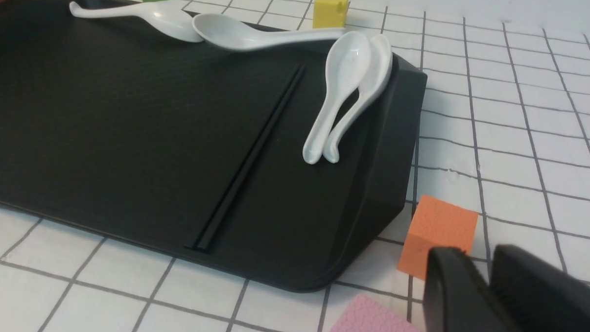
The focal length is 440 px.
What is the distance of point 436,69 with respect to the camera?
1.407 feet

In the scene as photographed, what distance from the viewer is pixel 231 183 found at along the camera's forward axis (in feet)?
1.053

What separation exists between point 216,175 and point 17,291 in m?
0.141

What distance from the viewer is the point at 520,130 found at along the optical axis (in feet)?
1.170

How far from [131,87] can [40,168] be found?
11.3 centimetres

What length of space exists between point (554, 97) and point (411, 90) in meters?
0.144

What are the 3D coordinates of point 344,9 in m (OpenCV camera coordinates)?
(0.053, -0.168, 0.478)

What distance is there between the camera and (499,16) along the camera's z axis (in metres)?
0.504

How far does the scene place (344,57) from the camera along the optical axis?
1.241 ft

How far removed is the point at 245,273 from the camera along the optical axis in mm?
258

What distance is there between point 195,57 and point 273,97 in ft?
0.349

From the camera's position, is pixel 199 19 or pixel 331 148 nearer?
pixel 331 148

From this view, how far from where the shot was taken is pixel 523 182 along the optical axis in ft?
1.029

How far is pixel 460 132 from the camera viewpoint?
0.357 meters

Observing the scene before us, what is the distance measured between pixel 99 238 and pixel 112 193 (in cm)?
3.8

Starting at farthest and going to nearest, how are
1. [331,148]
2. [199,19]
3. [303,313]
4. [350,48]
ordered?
[199,19] > [350,48] > [331,148] > [303,313]

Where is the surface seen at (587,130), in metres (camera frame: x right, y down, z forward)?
(0.233, -0.028, 0.354)

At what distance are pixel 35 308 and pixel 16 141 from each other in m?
0.161

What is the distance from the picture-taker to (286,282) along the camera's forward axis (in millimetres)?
251

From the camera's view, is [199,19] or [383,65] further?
[199,19]

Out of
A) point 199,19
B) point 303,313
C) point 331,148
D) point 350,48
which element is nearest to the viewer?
point 303,313

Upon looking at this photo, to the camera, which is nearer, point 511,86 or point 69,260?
point 69,260

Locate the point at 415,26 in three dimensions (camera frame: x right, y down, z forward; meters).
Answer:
(0.134, -0.154, 0.495)
